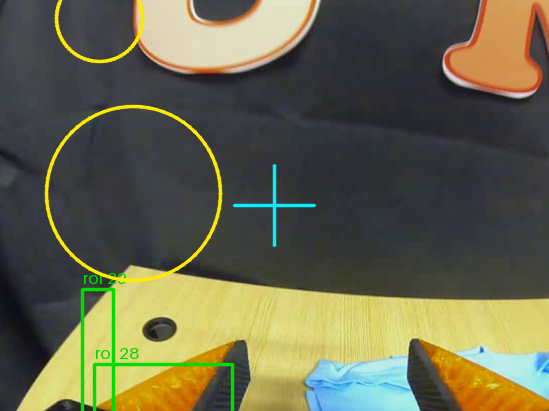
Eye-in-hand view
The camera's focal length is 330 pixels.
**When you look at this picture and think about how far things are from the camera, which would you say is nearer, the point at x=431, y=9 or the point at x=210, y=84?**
the point at x=431, y=9

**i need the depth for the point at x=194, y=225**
20.7 in

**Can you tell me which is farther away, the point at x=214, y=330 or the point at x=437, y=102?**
the point at x=214, y=330

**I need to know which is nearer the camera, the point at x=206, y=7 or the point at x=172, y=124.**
the point at x=206, y=7

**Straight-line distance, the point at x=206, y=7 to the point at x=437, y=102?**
12.7 in

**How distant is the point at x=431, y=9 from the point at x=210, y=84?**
11.5 in

